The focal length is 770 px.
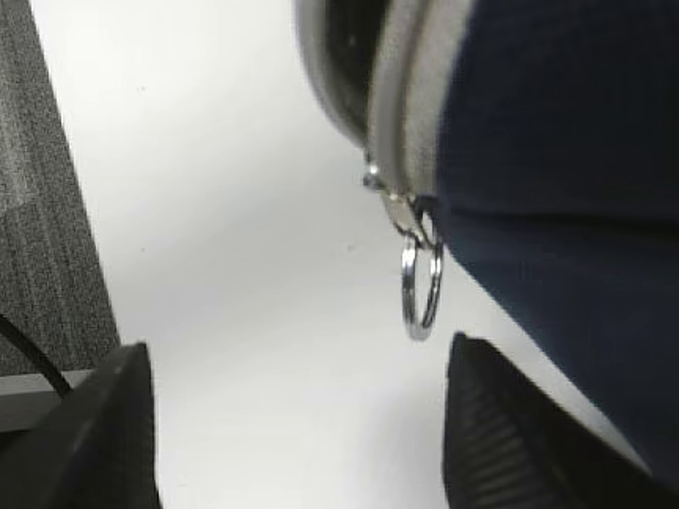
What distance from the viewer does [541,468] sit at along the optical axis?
84 millimetres

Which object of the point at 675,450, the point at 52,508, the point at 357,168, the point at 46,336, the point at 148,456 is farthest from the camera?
the point at 46,336

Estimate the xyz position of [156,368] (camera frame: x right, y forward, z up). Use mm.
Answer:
(-54, 226, -34)

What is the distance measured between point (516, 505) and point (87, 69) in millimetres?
241

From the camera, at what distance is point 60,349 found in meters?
1.116

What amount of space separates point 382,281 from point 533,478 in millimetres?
136

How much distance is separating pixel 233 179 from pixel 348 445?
9.2 cm

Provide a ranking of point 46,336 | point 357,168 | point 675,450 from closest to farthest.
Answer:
point 675,450, point 357,168, point 46,336

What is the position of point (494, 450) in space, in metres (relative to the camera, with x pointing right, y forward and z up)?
(0.019, 0.097, -0.024)

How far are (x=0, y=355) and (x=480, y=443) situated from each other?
3.790 ft

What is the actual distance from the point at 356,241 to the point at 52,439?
14.4cm

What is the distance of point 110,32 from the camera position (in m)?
0.283

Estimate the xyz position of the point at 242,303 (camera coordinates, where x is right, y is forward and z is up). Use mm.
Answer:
(-29, 227, -15)

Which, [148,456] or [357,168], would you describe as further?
[357,168]

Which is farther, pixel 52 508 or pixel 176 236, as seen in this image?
pixel 176 236

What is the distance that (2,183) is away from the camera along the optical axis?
1.255m

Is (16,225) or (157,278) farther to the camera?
(16,225)

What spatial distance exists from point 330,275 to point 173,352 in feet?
0.170

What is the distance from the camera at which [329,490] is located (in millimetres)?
200

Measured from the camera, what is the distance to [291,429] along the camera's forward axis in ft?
0.686

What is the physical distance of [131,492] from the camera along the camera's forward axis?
105 mm

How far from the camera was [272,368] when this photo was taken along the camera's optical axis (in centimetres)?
21.7

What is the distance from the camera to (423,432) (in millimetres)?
200
